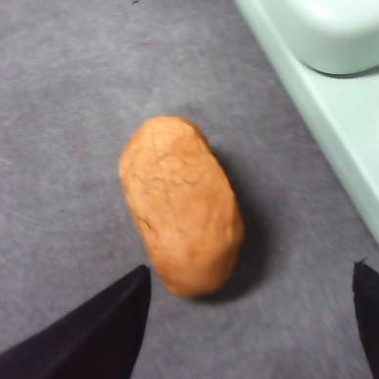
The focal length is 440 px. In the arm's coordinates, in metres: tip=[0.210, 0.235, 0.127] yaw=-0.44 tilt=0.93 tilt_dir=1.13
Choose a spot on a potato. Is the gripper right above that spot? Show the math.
Potato: pixel (182, 204)
Going straight down, the gripper lands at: (248, 351)
Offset right in the picture ≈ -0.031 m
Offset up in the picture ≈ 0.053 m
Picture right, in the arm's axes = (cos(yaw), sin(yaw)) = (cos(-0.44), sin(-0.44)) = (0.905, -0.426)
Picture up, in the arm's axes = (-sin(yaw), cos(yaw)) = (0.426, 0.905)
Move = offset right × picture right + offset up × picture up = -0.031 × (0.905, -0.426) + 0.053 × (0.426, 0.905) = (-0.005, 0.061) m
New position = tip + move = (0.210, 0.235) + (-0.005, 0.061) = (0.205, 0.296) m
Distance to move = √((-0.005)² + 0.061²) = 0.061 m
Lined up (within 0.02 m)? 0.061 ≥ 0.02, so no
